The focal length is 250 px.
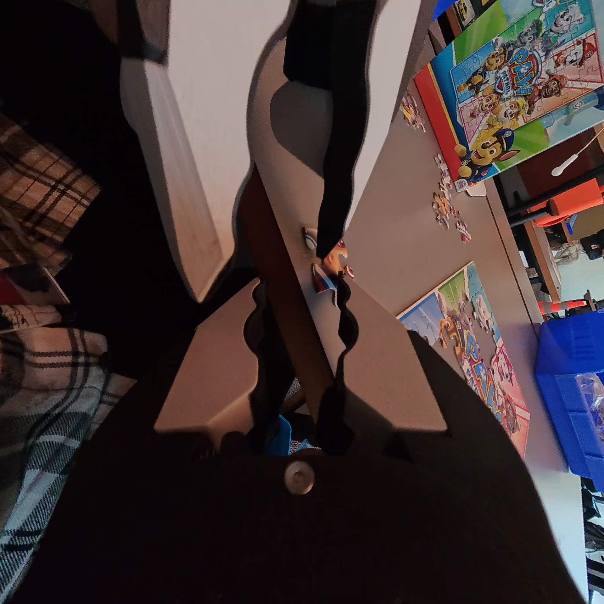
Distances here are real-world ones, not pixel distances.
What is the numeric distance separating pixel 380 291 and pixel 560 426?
0.489 m

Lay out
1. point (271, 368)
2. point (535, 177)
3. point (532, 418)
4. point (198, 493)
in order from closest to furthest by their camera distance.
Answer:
point (198, 493), point (271, 368), point (532, 418), point (535, 177)

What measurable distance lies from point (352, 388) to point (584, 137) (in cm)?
160.8

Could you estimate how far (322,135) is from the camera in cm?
11.2

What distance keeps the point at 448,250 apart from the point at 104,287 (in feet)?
1.103

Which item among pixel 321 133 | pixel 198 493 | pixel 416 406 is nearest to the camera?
pixel 198 493

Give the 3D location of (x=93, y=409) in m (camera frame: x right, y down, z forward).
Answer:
(-0.107, 0.056, 0.131)

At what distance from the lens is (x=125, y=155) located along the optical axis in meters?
0.205

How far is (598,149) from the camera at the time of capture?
3.238 feet

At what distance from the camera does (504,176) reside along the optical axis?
128.1 centimetres

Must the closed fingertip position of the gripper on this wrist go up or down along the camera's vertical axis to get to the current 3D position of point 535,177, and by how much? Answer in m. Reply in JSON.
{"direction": "up", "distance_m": 0.571}

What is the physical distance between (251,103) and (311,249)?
90 mm

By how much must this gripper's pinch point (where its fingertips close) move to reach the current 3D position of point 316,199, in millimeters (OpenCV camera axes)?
(9, -50, 8)

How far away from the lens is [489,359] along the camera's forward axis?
0.305 metres

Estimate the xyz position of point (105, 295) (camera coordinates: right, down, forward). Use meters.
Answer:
(-0.136, -0.004, 0.176)

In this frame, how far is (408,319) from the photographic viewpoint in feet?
0.658

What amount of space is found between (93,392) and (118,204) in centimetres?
14.3

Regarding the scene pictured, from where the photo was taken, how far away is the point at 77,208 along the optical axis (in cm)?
17.8

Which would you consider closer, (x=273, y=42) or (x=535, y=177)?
(x=273, y=42)

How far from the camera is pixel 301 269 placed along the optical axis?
138mm

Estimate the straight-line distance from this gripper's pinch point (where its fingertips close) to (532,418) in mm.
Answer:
427

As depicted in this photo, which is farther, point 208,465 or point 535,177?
point 535,177

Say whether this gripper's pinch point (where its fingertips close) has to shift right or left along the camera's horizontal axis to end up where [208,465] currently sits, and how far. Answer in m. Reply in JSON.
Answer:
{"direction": "left", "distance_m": 0.019}

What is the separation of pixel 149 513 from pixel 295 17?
0.153 meters

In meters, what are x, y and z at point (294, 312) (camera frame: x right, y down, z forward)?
(-0.004, 0.006, 0.139)

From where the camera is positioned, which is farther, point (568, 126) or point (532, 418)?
point (532, 418)

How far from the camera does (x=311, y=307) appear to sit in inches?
5.37
